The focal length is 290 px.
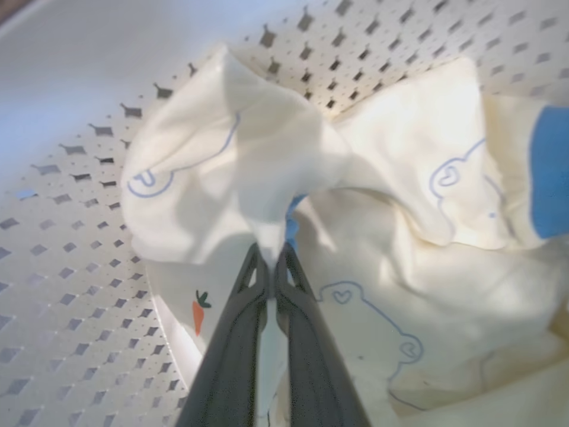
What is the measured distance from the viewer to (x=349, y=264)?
0.139 meters

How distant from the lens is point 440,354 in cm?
14.9

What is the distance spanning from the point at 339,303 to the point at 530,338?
3.87 inches

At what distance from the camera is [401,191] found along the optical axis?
13.1cm

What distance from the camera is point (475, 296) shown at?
5.53 inches

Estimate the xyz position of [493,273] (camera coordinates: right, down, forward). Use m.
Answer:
(0.101, 0.029, 0.142)

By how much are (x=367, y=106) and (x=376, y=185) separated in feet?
0.114

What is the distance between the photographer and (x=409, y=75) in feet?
0.447

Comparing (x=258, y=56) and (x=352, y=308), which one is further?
(x=352, y=308)

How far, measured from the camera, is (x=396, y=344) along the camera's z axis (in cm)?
14.9

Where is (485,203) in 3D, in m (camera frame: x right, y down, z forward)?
(0.095, -0.005, 0.138)

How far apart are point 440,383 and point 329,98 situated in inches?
6.33

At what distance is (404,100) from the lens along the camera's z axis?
126 mm

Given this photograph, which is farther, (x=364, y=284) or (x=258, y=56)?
(x=364, y=284)

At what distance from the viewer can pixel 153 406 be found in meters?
0.174

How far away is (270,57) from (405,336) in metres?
0.143

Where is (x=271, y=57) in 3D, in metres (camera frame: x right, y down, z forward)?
(-0.005, -0.059, 0.108)

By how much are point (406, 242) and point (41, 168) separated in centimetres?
16.0

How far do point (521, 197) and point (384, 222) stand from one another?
0.067m

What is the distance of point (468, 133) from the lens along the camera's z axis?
0.128 metres
